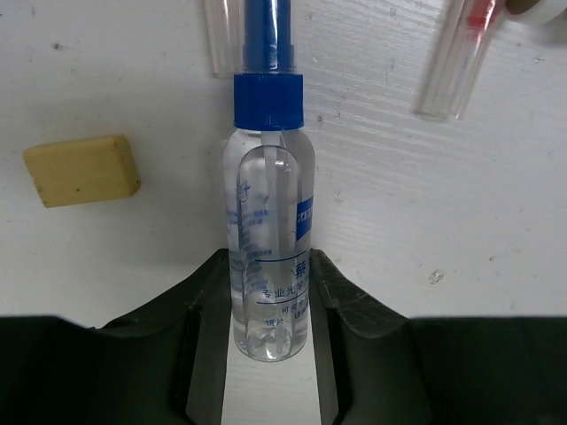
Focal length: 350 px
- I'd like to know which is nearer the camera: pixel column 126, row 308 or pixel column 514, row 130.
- Comparing pixel column 126, row 308 and pixel column 514, row 130, the smaller distance from the camera belongs to pixel column 514, row 130.
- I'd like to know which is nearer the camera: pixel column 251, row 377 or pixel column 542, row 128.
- Comparing pixel column 251, row 377 and pixel column 542, row 128, the smaller distance from the camera belongs to pixel column 542, row 128.
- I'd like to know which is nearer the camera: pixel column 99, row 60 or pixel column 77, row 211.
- Comparing pixel column 99, row 60 and pixel column 77, row 211, the smaller distance from the camera belongs to pixel column 99, row 60.
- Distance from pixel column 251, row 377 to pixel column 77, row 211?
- The actual distance between pixel column 77, row 211 and pixel column 251, row 377 is close to 4.6 in.
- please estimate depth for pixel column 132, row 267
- The distance from the camera to pixel column 132, row 267 is 5.9 in.
